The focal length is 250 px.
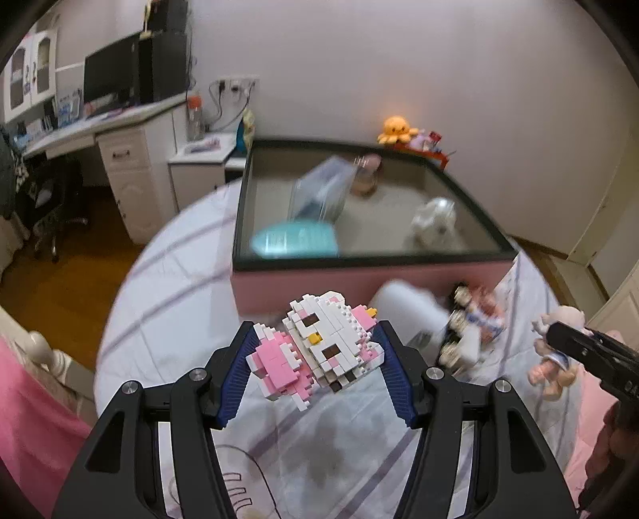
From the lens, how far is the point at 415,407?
0.211 feet

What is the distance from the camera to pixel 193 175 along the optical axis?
1034mm

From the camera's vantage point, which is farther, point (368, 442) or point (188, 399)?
point (368, 442)

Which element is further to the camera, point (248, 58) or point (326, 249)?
point (248, 58)

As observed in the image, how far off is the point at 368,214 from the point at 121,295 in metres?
0.286

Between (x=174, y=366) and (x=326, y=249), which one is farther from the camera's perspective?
(x=326, y=249)

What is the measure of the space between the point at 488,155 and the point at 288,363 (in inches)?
71.38

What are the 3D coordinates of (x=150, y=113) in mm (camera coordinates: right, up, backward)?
(-677, 621, -714)

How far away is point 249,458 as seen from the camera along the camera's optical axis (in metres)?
0.107

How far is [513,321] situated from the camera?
20.4 centimetres

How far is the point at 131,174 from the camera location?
33.20 inches

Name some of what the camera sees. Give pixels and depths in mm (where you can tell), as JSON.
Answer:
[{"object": "doll", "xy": [553, 359]}, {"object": "striped bedsheet", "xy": [180, 300], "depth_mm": 179}, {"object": "monitor", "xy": [112, 76]}, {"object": "clear container", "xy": [320, 192]}]

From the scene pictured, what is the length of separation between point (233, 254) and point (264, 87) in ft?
4.326

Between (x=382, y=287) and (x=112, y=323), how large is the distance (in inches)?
8.87

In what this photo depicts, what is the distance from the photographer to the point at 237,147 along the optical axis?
1.131 metres

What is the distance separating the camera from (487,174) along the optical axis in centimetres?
132.8

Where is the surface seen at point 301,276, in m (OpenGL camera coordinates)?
(-0.008, -0.010, -0.165)

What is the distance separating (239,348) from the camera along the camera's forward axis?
9.3 centimetres
